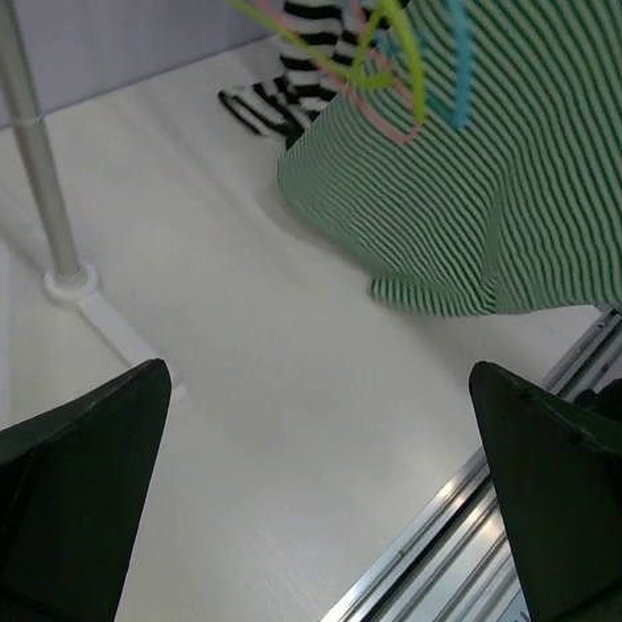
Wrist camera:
[request] To drag the striped cloth seen at (583, 189) toward the centre of the photo, which way should it be pulled, right or left?
[A] left [B] right
[reply] A
[request] To slide the striped cloth seen at (583, 189) to the nearest side edge of the photo, which way should it move, left or right?
[A] right [B] left
[reply] A
